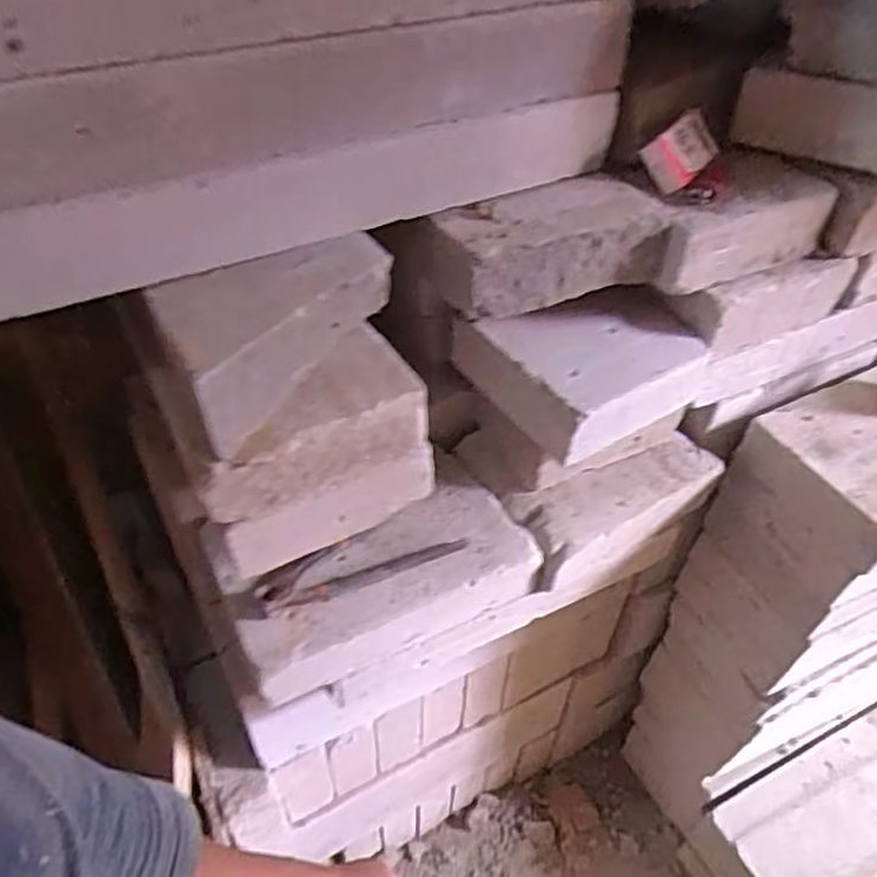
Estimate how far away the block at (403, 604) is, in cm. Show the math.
Endpoints: (243, 658), (526, 530)
True size ≈ 32.0 cm
Apparent size = √((526 − 243)² + (658 − 530)²) = 311 px
Focal length ≈ 700 px
Distance from the camera = focal length × true size ÷ apparent size = 700 × 32.0 ÷ 311 = 72.0 cm
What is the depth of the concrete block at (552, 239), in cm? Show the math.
Endpoints: (431, 275), (674, 214)
True size ≈ 24.3 cm
Apparent size = √((674 − 431)² + (275 − 214)²) = 251 px
Distance from the camera = focal length × true size ÷ apparent size = 700 × 24.3 ÷ 251 = 67.8 cm
